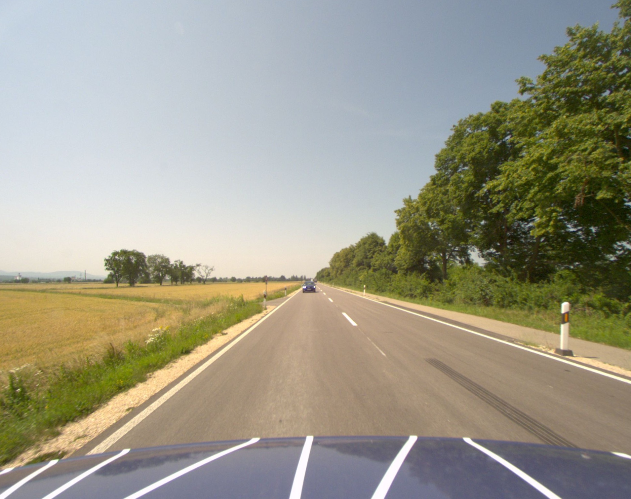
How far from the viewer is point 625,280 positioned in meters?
16.4

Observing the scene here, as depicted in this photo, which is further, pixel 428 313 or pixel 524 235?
pixel 524 235

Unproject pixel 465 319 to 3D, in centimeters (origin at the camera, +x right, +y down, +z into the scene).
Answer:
(695, 328, 1405)

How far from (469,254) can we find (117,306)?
35182 mm

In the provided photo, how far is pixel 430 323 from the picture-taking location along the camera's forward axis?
1165 cm

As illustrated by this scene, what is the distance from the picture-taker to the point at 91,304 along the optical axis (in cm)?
2873

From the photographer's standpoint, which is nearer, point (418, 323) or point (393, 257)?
point (418, 323)

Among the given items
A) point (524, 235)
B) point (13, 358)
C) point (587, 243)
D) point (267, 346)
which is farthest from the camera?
point (524, 235)

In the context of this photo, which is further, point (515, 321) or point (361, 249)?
point (361, 249)

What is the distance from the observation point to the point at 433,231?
3239 cm

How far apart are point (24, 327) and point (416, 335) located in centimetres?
1921

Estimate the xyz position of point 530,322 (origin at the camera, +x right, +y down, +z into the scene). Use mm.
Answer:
(8788, 3006, 12385)

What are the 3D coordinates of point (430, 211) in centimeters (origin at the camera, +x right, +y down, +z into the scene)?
(878, -278, 2400)

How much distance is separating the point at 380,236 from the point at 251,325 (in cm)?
6231

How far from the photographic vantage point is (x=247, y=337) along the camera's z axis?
9.02 metres

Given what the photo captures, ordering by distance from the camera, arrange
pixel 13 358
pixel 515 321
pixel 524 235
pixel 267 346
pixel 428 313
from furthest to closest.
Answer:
pixel 524 235 > pixel 428 313 > pixel 515 321 > pixel 13 358 > pixel 267 346

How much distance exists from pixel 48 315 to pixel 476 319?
26.8 meters

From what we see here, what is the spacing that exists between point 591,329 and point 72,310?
31830 mm

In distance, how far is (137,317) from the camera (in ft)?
64.5

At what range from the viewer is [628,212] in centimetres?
1547

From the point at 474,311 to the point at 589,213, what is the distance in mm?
8045

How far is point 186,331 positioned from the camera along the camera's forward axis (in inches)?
422

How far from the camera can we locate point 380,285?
4061 cm
